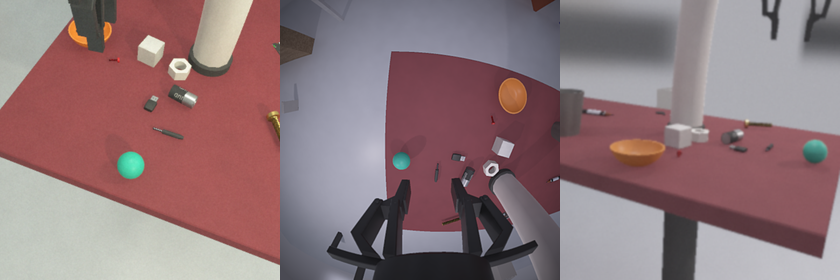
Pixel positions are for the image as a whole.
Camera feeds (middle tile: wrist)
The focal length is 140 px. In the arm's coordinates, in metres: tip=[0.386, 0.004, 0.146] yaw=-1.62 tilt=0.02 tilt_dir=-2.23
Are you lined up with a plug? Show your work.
Plug: pixel (457, 157)
Going straight down, the gripper lands at: (427, 134)
Offset right in the image ≈ 0.075 m
Offset up in the image ≈ -0.060 m
Image right, in the arm's axes = (cos(yaw), sin(yaw)) = (cos(-1.62), sin(-1.62)) = (-0.049, -0.999)
Image up, in the arm's axes = (-sin(yaw), cos(yaw)) = (0.999, -0.049)
Move = offset right × image right + offset up × image up = 0.075 × (-0.049, -0.999) + (-0.060) × (0.999, -0.049) = (-0.064, -0.072) m
New position = tip + move = (0.386, 0.004) + (-0.064, -0.072) = (0.322, -0.068) m
Distance to move = √((-0.064)² + (-0.072)²) = 0.096 m
Lined up (within 0.02 m)? 0.096 ≥ 0.02, so no
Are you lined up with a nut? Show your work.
Nut: pixel (492, 170)
Going straight down, the gripper lands at: (427, 134)
Offset right in the image ≈ 0.180 m
Offset up in the image ≈ -0.108 m
Image right, in the arm's axes = (cos(yaw), sin(yaw)) = (cos(-1.62), sin(-1.62)) = (-0.049, -0.999)
Image up, in the arm's axes = (-sin(yaw), cos(yaw)) = (0.999, -0.049)
Move = offset right × image right + offset up × image up = 0.180 × (-0.049, -0.999) + (-0.108) × (0.999, -0.049) = (-0.117, -0.175) m
New position = tip + move = (0.386, 0.004) + (-0.117, -0.175) = (0.269, -0.171) m
Distance to move = √((-0.117)² + (-0.175)²) = 0.211 m
Lined up (within 0.02 m)? 0.211 ≥ 0.02, so no
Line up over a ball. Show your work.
Ball: pixel (401, 160)
Going straight down, the gripper lands at: (427, 134)
Offset right in the image ≈ -0.062 m
Offset up in the image ≈ -0.049 m
Image right, in the arm's axes = (cos(yaw), sin(yaw)) = (cos(-1.62), sin(-1.62)) = (-0.049, -0.999)
Image up, in the arm's axes = (-sin(yaw), cos(yaw)) = (0.999, -0.049)
Move = offset right × image right + offset up × image up = -0.062 × (-0.049, -0.999) + (-0.049) × (0.999, -0.049) = (-0.046, 0.064) m
New position = tip + move = (0.386, 0.004) + (-0.046, 0.064) = (0.340, 0.068) m
Distance to move = √((-0.046)² + 0.064²) = 0.079 m
Lined up to begin with (within 0.02 m)? 0.079 ≥ 0.02, so no
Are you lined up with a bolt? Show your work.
Bolt: pixel (492, 120)
Going straight down, the gripper lands at: (427, 134)
Offset right in the image ≈ 0.164 m
Offset up in the image ≈ 0.032 m
Image right, in the arm's axes = (cos(yaw), sin(yaw)) = (cos(-1.62), sin(-1.62)) = (-0.049, -0.999)
Image up, in the arm's axes = (-sin(yaw), cos(yaw)) = (0.999, -0.049)
Move = offset right × image right + offset up × image up = 0.164 × (-0.049, -0.999) + 0.032 × (0.999, -0.049) = (0.024, -0.165) m
New position = tip + move = (0.386, 0.004) + (0.024, -0.165) = (0.410, -0.161) m
Distance to move = √(0.024² + (-0.165)²) = 0.167 m
Lined up (within 0.02 m)? 0.167 ≥ 0.02, so no
